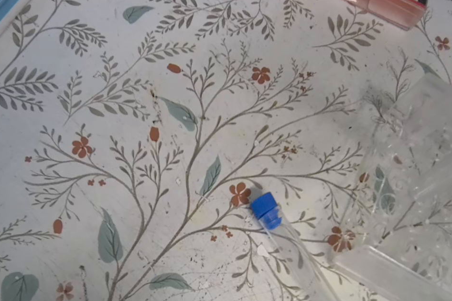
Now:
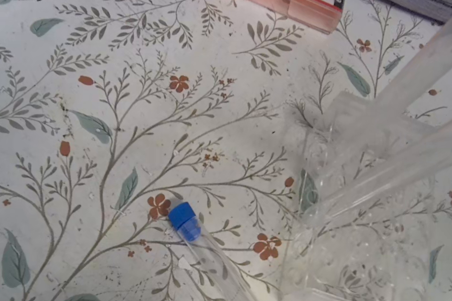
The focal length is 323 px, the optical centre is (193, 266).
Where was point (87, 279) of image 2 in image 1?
[174, 259]
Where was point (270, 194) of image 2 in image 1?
[345, 188]
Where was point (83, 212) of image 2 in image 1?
[171, 196]
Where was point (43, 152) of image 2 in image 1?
[135, 137]
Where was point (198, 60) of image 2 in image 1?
[279, 52]
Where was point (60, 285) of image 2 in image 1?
[149, 263]
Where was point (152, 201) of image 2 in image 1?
[233, 189]
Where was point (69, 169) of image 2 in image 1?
[158, 154]
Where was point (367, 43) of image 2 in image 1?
[445, 41]
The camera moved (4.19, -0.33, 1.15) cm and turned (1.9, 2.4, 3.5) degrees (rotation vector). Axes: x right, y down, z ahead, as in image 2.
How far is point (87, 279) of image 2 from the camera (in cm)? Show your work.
In image 1: (174, 259)
Lens distortion: small
Without the rotation = (174, 259) rotated by (-1.9, -2.4, -3.5) degrees = (160, 271)
Shift in x = 160 - 87 = 73 px
Pixels from centre = 160 - 193 = -33 px
Depth = (focal length * move right - pixels from centre * move ahead) / shift = (323 * 4.19 - (-33) * 1.15) / 73 = (1353.37 - (-37.95)) / 73 = 1391.32 / 73 = 19.1 cm
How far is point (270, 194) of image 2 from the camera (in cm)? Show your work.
In image 1: (345, 188)
Lens distortion: small, but non-square pixels can throw off triangulation
Depth ≈ 22.4 cm
